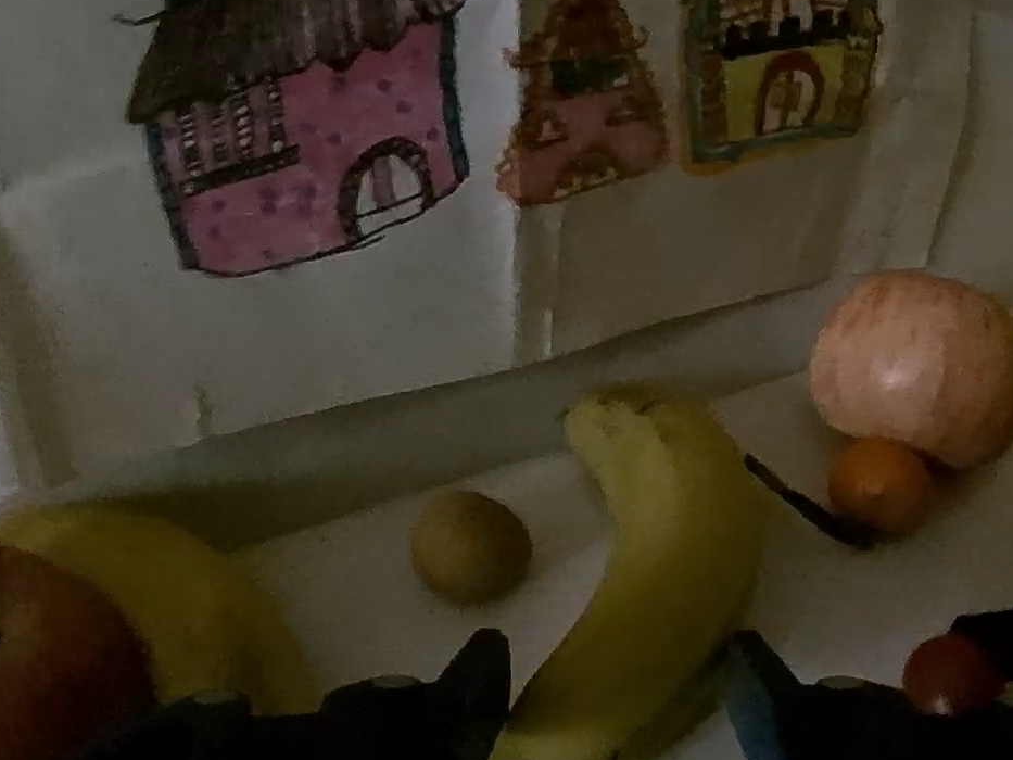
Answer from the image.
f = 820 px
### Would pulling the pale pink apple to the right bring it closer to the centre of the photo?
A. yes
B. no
B

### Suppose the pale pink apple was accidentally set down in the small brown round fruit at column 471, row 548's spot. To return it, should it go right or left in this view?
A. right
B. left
A

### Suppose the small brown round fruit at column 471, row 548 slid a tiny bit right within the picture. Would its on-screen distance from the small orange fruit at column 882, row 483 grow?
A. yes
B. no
B

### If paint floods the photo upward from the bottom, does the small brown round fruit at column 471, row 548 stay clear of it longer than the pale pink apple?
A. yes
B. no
B

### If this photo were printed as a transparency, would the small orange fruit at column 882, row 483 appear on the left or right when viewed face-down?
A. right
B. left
B

